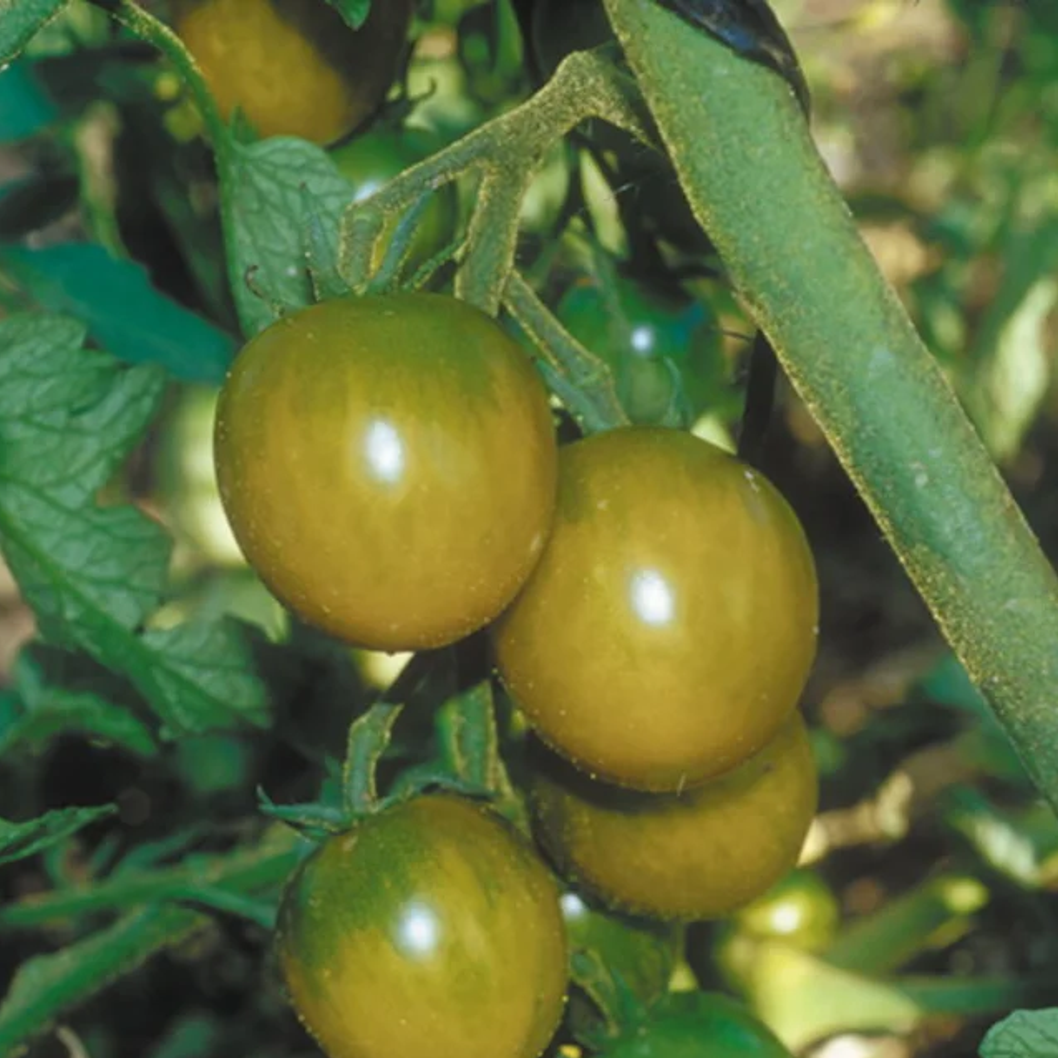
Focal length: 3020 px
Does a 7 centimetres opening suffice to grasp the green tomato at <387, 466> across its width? yes
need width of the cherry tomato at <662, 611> 2.7 centimetres
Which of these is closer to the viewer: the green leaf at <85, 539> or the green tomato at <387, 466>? the green tomato
